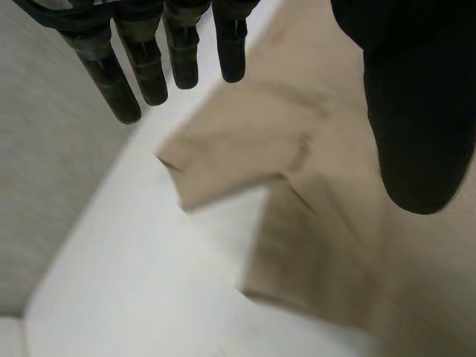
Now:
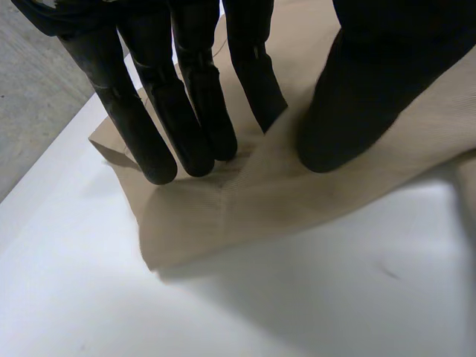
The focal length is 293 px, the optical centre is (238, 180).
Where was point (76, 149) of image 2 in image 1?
[147, 151]
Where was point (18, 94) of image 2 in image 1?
[109, 116]
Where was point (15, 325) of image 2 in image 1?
[133, 242]
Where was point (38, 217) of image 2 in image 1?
[132, 193]
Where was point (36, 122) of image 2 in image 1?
[120, 132]
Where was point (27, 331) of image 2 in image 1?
[140, 243]
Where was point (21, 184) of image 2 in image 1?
[115, 171]
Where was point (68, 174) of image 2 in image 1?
[144, 168]
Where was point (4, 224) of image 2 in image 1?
[112, 196]
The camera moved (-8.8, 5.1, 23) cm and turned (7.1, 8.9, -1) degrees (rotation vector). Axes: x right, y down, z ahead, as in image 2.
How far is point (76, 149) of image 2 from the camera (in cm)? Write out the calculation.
In image 1: (147, 151)
Lens distortion: small
Without the rotation = (147, 151) rotated by (-7.1, -8.9, 1) degrees = (95, 185)
Disparity in y = 185 - 149 = 36 px
Pixels from centre = 185 - 180 = 5 px
Depth = (focal length × move down - pixels from centre × move ahead) / disparity = (293 × 5.1 - 5 × 23) / 36 = (1494.3 - 115) / 36 = 1379.3 / 36 = 38.3 cm
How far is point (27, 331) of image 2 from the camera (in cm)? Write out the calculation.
In image 1: (140, 243)
Lens distortion: small
Without the rotation = (140, 243) rotated by (-7.1, -8.9, 1) degrees = (80, 286)
Disparity in x = 80 - 27 = 53 px
Pixels from centre = 80 - 238 = -158 px
Depth = (focal length × move right - pixels from centre × move ahead) / disparity = (293 × (-8.8) - (-158) × 23) / 53 = (-2578.4 - (-3634)) / 53 = 1055.6 / 53 = 19.9 cm
